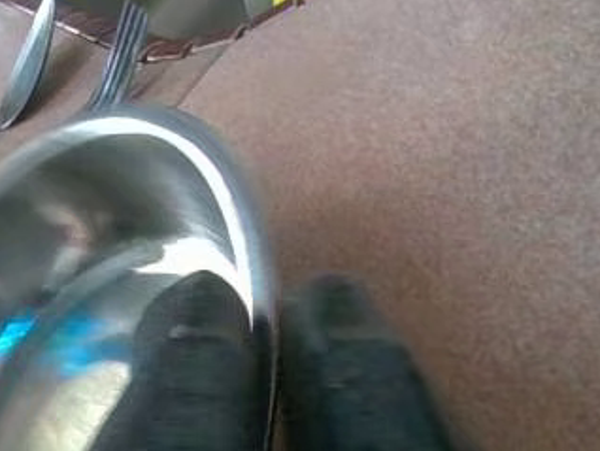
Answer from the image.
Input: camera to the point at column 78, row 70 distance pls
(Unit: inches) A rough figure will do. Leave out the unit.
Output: 11
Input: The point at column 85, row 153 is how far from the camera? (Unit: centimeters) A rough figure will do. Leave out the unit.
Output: 16
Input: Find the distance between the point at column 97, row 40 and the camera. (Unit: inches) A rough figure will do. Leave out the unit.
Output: 11
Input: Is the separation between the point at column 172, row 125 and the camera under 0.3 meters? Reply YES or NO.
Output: YES
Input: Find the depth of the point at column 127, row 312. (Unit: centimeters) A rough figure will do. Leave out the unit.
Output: 17
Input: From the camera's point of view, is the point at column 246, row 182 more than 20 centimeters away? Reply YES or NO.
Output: NO
